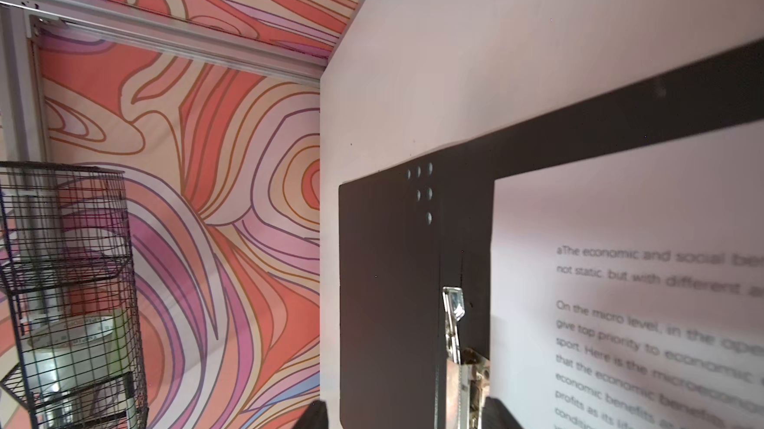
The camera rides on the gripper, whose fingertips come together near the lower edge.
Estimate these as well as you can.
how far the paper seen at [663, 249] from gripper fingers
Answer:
That's about 9.2 cm.
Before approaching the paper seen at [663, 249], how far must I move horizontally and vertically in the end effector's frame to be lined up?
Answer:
It's 7.6 cm to the right and 5.0 cm up in the gripper's frame.
